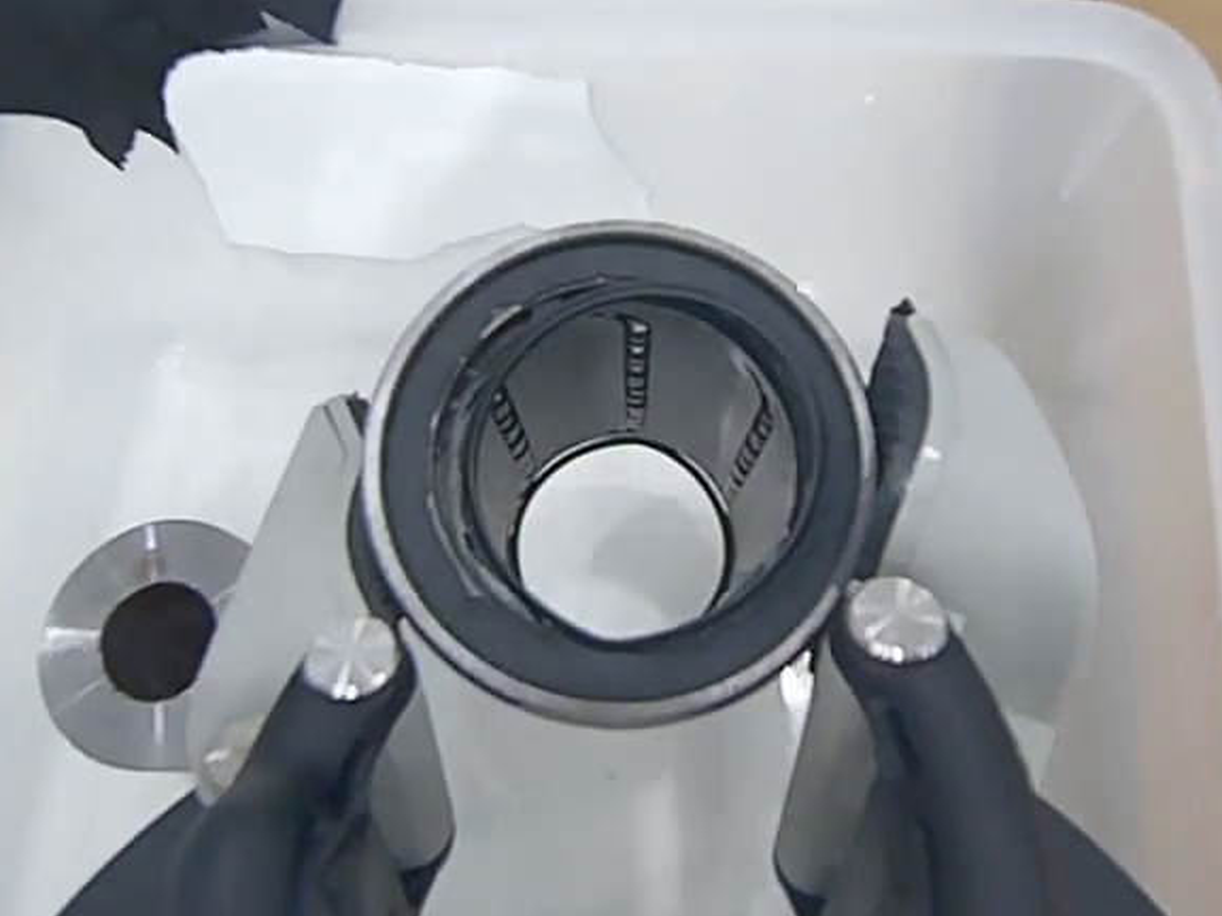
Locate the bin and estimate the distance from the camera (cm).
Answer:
(717,20), 13 centimetres
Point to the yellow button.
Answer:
I don't see the yellow button anywhere in the frame.
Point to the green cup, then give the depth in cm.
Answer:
I don't see the green cup anywhere in the frame.
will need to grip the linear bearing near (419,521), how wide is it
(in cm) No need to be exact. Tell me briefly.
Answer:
The real-world width of the linear bearing near (419,521) is close to 5 centimetres.
